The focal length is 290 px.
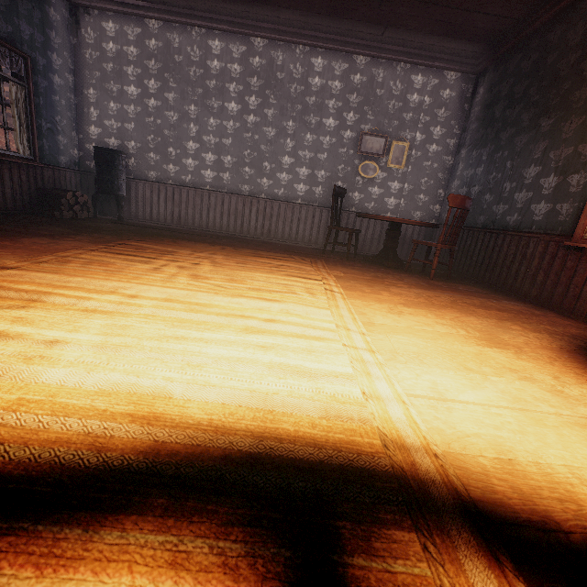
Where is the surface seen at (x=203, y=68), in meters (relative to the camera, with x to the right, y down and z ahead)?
(-1.77, -4.41, 5.75)

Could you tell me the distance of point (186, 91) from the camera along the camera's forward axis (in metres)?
5.85

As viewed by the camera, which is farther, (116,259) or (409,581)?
(116,259)

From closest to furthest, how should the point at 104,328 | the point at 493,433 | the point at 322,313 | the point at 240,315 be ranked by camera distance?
the point at 493,433 < the point at 104,328 < the point at 240,315 < the point at 322,313

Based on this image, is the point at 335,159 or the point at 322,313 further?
the point at 335,159

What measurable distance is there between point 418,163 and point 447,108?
113 centimetres

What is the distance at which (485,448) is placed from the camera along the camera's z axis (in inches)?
39.9

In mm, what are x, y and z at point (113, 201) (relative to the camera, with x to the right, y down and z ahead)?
(-3915, -2002, 6375)

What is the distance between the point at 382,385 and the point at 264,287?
140 centimetres

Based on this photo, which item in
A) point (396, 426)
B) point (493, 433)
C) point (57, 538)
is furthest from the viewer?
point (493, 433)

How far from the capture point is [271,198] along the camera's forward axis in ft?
21.0

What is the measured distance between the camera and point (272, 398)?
3.41ft

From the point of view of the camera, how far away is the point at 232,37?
5.61 meters

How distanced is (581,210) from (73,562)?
484 cm

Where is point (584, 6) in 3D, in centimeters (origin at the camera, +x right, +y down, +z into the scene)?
(361, -356, 364)

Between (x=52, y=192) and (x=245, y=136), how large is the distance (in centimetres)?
366

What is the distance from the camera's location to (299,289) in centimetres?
253

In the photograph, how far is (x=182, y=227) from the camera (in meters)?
6.50

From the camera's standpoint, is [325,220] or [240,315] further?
[325,220]

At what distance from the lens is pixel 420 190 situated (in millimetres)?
6387

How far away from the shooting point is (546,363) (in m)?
1.84

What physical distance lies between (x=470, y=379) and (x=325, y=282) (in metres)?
1.72

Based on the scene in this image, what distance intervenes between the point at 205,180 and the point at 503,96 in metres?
5.65
